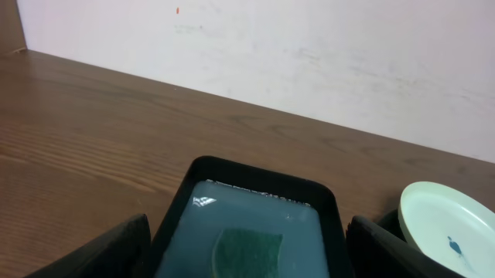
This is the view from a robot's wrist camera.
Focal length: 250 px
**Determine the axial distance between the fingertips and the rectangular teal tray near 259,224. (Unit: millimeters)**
155

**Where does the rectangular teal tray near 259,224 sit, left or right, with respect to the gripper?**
right

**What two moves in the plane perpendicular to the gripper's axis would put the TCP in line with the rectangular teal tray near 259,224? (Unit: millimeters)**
right 12, down 152

